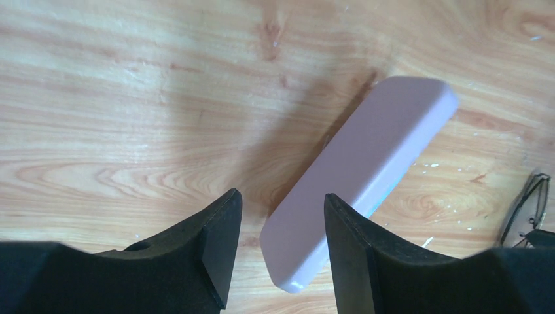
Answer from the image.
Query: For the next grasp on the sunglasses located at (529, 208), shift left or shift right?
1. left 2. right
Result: 2
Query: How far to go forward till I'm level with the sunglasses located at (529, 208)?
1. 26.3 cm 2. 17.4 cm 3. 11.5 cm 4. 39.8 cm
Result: 3
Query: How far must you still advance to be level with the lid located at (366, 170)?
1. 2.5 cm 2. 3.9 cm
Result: 1
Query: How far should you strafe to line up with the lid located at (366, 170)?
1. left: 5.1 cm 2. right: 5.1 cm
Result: 2
